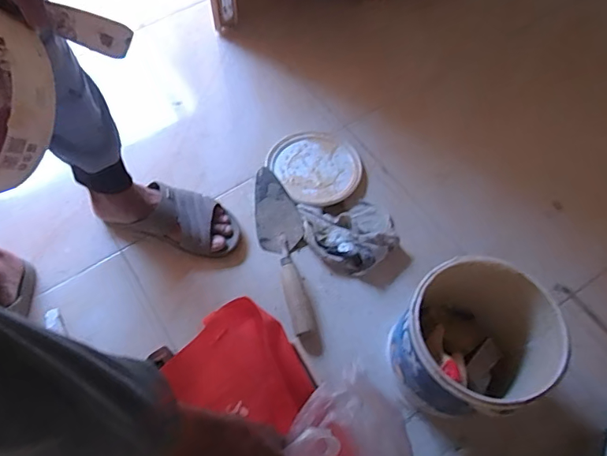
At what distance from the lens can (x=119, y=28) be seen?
486 millimetres

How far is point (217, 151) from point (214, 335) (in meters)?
0.512

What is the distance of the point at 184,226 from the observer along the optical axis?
2.471ft

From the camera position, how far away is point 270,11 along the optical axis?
114.8 centimetres

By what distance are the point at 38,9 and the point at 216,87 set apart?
26.04 inches

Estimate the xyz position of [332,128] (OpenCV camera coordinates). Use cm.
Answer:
(5.6, -20.0, 92.1)

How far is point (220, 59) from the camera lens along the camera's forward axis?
1081 mm

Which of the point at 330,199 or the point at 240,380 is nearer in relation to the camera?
the point at 240,380

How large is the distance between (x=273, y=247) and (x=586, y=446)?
54.8 centimetres

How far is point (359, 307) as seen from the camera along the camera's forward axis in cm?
73.6

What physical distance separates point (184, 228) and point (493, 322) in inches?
19.73

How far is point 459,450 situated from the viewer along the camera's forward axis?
2.070 ft

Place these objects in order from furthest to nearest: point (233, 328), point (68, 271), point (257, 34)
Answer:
point (257, 34) > point (68, 271) > point (233, 328)

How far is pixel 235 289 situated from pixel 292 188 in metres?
0.214

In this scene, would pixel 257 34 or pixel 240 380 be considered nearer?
pixel 240 380

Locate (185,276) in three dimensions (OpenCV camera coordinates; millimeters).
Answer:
(-209, 87, 776)

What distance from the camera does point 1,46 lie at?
37.7 cm

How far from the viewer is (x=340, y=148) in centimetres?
88.7

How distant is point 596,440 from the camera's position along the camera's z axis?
630 millimetres

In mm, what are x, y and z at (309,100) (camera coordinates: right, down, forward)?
(11, -272, 983)

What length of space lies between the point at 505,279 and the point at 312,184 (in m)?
0.382

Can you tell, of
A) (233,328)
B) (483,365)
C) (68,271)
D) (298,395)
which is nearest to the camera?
(298,395)
